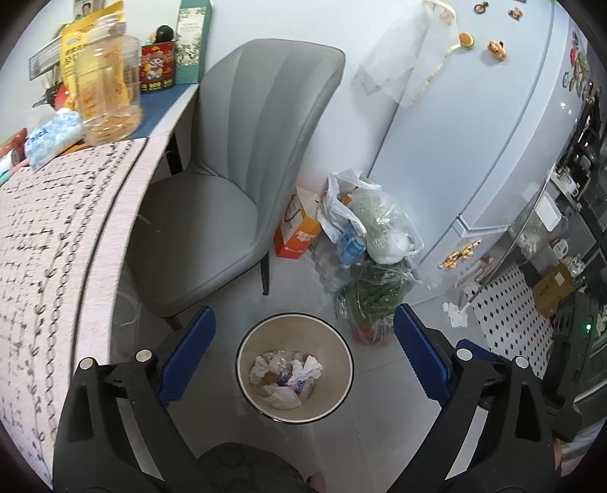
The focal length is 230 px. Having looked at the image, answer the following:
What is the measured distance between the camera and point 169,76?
0.443m

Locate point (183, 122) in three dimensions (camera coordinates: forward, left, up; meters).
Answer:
(0.624, 0.394, 0.397)

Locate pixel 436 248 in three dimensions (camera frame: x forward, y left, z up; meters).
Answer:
(0.712, -0.461, -0.020)

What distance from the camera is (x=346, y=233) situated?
2.828 ft

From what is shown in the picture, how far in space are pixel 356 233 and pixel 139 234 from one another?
0.692 meters

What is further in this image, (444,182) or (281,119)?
(444,182)

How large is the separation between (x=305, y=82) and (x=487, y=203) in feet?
1.878

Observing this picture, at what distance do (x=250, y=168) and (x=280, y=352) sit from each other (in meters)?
0.542

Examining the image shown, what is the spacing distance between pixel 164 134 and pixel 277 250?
2.703ft

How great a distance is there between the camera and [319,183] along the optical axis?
3.449ft

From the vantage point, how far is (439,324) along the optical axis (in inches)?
40.97

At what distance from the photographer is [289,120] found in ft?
1.357

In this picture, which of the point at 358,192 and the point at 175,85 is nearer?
the point at 175,85

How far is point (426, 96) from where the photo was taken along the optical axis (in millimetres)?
611

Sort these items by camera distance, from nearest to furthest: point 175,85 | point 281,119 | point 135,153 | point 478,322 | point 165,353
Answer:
point 165,353, point 135,153, point 281,119, point 175,85, point 478,322

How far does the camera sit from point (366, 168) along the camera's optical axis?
1.033 m

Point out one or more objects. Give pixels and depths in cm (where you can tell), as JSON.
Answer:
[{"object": "grey upholstered chair", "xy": [243, 171], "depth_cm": 66.2}, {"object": "tissue pack", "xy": [53, 137]}, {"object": "table", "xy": [57, 235]}, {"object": "pale fridge", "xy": [474, 125], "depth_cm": 47.8}, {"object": "clear jar", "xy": [108, 89]}]

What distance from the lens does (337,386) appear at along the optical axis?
46.3 cm
